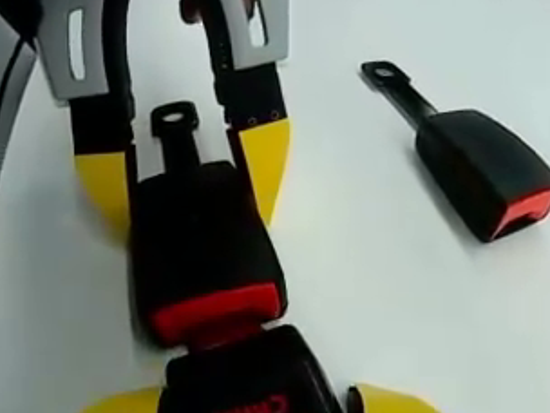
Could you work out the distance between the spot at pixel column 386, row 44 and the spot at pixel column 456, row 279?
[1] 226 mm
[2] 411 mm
1

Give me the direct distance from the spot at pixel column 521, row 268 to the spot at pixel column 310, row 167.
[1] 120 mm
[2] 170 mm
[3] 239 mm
1

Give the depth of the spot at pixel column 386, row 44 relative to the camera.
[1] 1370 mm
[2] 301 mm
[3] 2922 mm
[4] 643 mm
2

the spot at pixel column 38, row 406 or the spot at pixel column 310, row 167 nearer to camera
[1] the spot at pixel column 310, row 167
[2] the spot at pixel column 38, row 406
2

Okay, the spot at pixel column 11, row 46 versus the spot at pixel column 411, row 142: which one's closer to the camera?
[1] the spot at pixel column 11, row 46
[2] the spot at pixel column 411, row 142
2

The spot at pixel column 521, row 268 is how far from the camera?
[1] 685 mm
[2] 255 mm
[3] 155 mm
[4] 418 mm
3

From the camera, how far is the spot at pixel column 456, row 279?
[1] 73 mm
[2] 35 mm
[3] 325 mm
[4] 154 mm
4

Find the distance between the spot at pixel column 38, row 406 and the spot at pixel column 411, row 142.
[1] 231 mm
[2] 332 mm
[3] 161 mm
1

